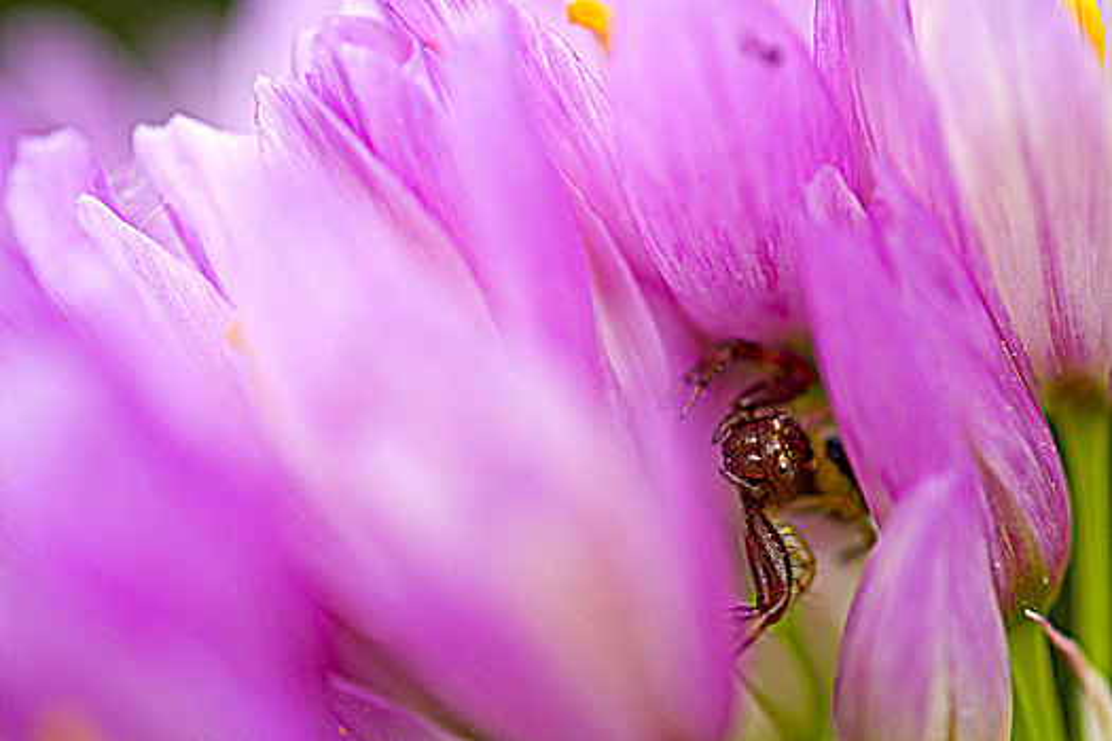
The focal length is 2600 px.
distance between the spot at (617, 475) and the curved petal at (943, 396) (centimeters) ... 0.8
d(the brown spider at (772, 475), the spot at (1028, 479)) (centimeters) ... 0.7
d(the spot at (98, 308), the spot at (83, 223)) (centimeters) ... 0.3
